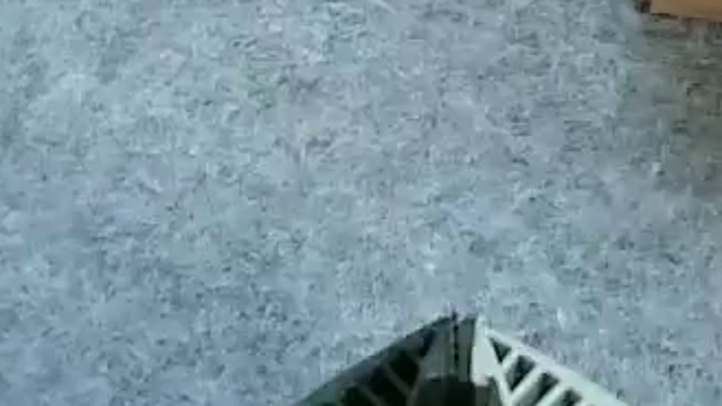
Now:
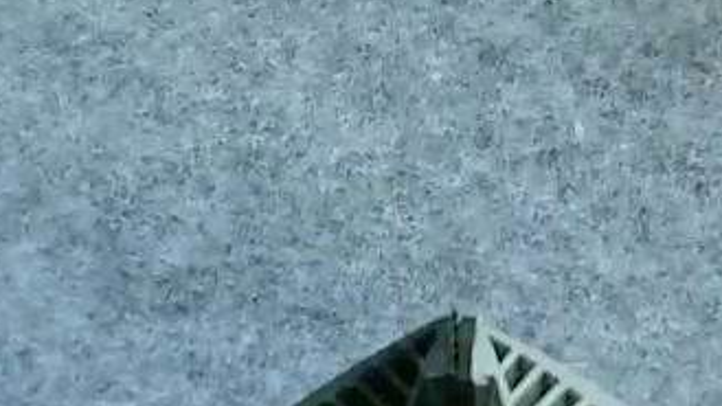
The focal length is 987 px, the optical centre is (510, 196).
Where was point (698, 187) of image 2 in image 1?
[671, 369]
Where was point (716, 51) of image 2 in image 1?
[685, 244]
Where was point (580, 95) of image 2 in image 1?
[561, 284]
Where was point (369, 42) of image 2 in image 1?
[370, 234]
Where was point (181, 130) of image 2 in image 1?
[194, 315]
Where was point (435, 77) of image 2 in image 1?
[429, 267]
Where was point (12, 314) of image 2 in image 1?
out of view
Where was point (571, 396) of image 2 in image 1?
on the gripper
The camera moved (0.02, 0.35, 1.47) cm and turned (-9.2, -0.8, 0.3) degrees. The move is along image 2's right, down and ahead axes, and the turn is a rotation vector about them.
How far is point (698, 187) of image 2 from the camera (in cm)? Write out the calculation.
In image 1: (671, 369)
Lens distortion: small
With the camera's turn undone = (671, 369) rotated by (9.2, 0.8, -0.3) degrees = (683, 208)
Parallax in y = 208 - 187 = 21 px
Pixels from centre = 208 - 196 = 12 px
Depth = (focal length × move down - pixels from centre × move ahead) / parallax = (987 × 0.35 - 12 × 1.47) / 21 = (345.45 - 17.64) / 21 = 327.81 / 21 = 15.6 cm
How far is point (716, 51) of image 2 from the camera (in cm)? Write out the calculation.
In image 1: (685, 244)
Lens distortion: small
With the camera's turn undone = (685, 244) rotated by (9.2, 0.8, -0.3) degrees = (700, 84)
Parallax in y = 84 - 51 = 33 px
Pixels from centre = 84 - 196 = -112 px
Depth = (focal length × move down - pixels from centre × move ahead) / parallax = (987 × 0.35 - (-112) × 1.47) / 33 = (345.45 - (-164.64)) / 33 = 510.09 / 33 = 15.5 cm
